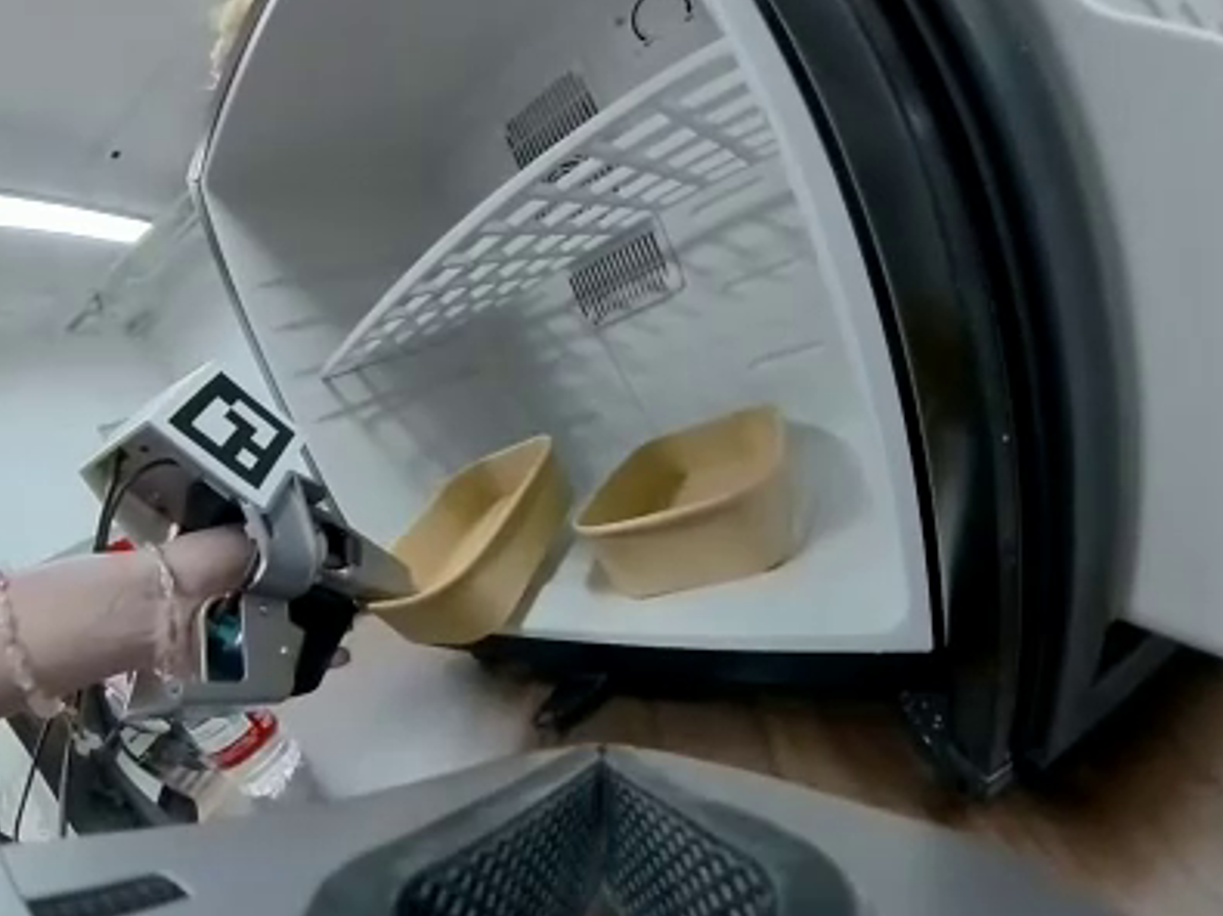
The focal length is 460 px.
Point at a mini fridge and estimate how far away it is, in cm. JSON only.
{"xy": [794, 137], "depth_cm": 9.9}
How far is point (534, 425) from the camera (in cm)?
47.8
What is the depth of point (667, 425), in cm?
40.3
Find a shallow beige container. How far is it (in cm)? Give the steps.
Pixel: (698, 512)
Endpoints: (593, 543), (787, 479)
Span in the image = √((787 − 593)² + (543 − 479)²) = 204 px
Actual span ≈ 9.9 cm
Distance = focal length × actual span / span in the image = 460 × 9.9 / 204 = 22.3 cm
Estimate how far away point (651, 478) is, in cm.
34.9
